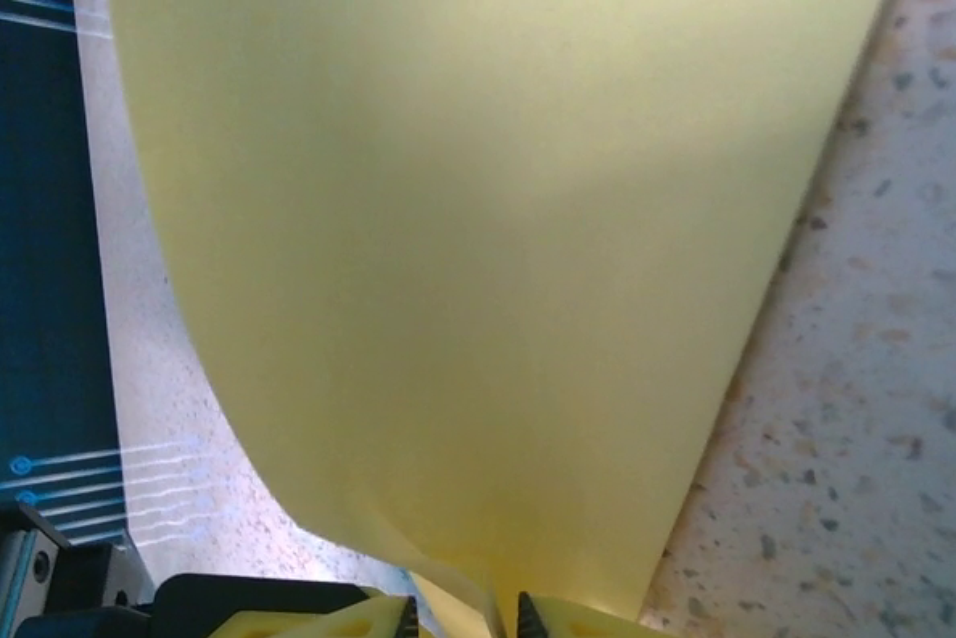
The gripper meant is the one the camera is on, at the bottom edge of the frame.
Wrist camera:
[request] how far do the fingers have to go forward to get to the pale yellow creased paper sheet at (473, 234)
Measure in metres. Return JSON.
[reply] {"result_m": 0.042}
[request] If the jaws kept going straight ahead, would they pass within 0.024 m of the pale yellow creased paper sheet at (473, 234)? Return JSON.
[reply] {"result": false}
